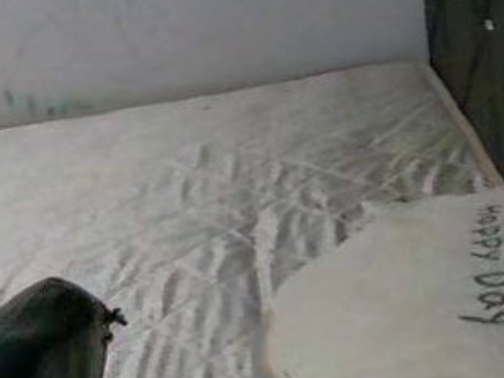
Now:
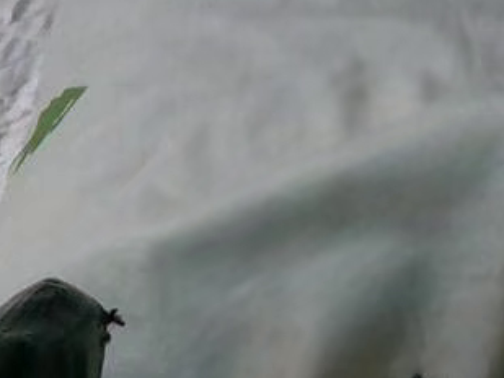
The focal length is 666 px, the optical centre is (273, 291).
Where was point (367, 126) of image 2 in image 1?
out of view
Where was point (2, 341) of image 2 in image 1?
on the gripper
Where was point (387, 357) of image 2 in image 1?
out of view
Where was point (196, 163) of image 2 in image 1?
out of view
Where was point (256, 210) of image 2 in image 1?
out of view
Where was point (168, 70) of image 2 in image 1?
out of view
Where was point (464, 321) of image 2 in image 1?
out of view
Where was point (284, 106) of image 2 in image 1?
out of view
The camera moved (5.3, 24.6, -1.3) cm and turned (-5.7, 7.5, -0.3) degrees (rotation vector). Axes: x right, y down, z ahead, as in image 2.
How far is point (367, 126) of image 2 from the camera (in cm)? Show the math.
Match in image 1: out of view, so can't triangulate
Depth ≈ 19.2 cm
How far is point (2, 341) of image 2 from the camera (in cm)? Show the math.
Match in image 1: it moves with the camera, so can't triangulate
Depth ≈ 7.3 cm
